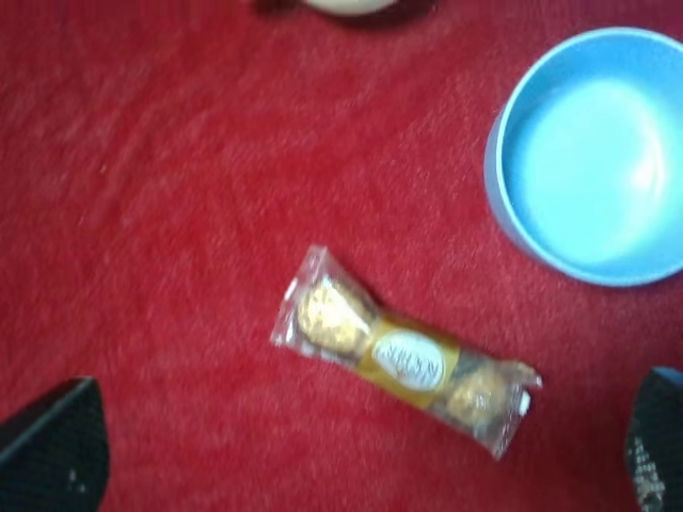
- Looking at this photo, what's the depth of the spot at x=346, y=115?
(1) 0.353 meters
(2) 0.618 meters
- 1
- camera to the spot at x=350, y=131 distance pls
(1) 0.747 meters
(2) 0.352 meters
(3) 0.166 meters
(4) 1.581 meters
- 2
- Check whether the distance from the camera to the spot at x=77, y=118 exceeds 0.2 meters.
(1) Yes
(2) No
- 1
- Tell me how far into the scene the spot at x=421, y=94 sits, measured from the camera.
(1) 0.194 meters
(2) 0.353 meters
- 2
